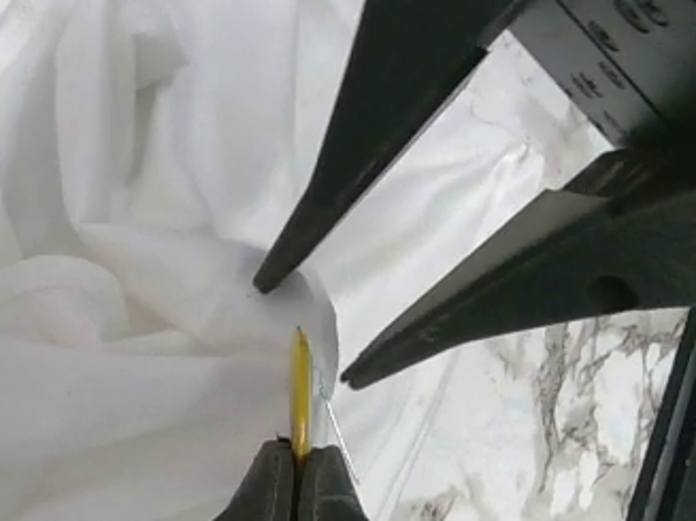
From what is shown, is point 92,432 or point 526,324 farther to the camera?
point 92,432

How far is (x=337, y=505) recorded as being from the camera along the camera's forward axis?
10.9 centimetres

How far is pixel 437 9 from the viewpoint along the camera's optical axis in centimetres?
12.3

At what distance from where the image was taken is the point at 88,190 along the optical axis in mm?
227

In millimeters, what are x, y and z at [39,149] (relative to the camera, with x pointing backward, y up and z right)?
(-247, 32, -90)

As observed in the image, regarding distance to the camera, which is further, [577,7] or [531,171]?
[531,171]

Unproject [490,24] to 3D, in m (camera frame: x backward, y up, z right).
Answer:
(-0.118, 0.032, 0.019)

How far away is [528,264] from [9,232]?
0.16 metres

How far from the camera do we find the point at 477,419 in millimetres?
340

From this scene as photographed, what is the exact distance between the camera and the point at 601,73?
0.507 ft

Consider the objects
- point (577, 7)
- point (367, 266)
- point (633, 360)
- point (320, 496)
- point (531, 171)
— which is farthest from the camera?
point (633, 360)

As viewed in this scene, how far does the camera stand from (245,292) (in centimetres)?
19.0

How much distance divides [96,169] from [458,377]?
17.2cm

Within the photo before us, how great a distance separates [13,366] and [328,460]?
0.10 metres

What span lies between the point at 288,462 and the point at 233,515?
0.090ft

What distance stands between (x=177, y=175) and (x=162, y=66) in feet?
0.11

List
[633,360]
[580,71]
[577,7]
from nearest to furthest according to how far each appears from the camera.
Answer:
[577,7] → [580,71] → [633,360]

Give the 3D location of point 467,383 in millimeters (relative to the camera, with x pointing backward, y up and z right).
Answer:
(-340, -51, 49)

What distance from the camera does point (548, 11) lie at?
151 millimetres

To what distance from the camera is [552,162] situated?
397 mm

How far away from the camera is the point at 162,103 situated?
0.27 metres

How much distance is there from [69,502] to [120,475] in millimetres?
14

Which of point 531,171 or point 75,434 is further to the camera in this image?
point 531,171
